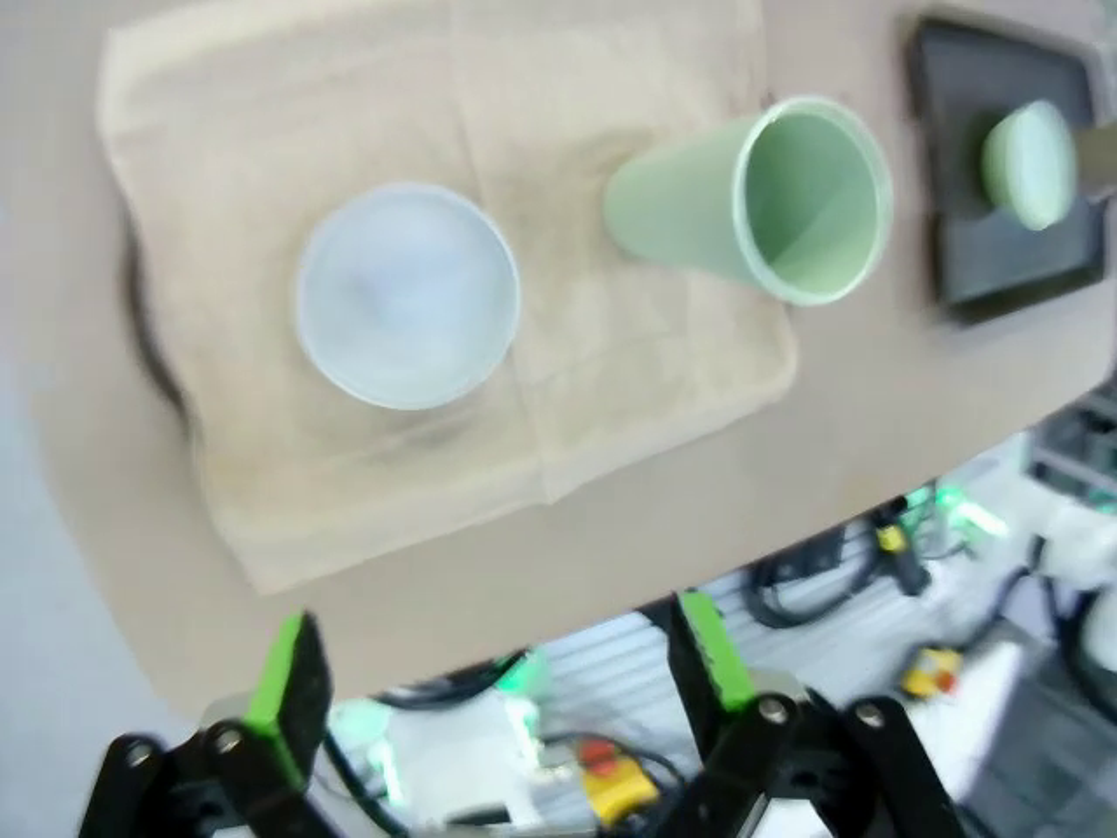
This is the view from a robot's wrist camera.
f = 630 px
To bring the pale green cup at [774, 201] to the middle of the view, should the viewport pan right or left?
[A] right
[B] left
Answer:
A
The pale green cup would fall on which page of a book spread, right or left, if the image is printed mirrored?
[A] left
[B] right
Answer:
A
